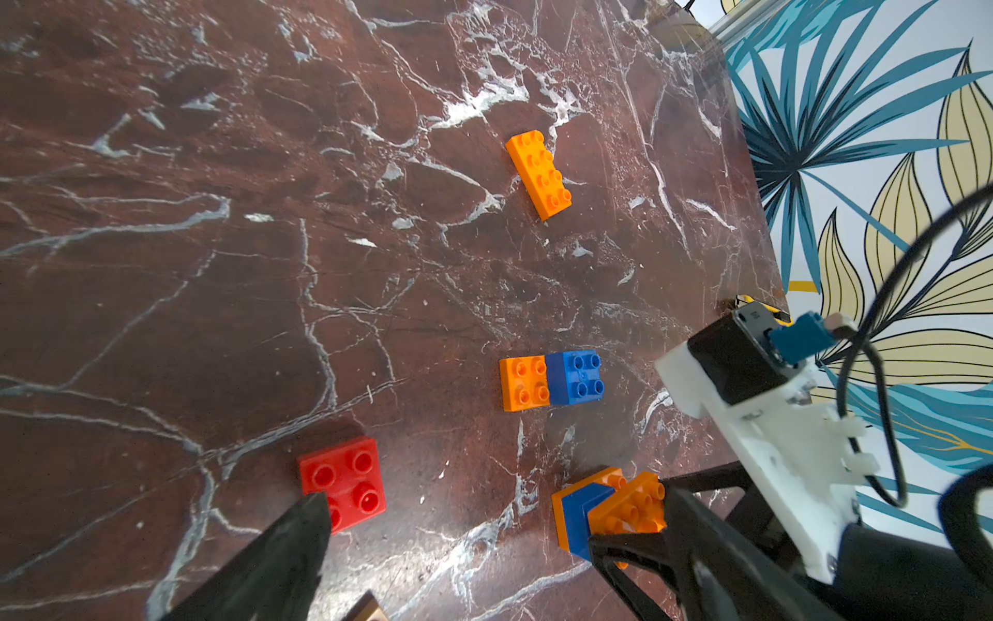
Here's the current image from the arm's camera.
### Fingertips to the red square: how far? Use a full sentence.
The distance from the fingertips to the red square is 9.1 cm.

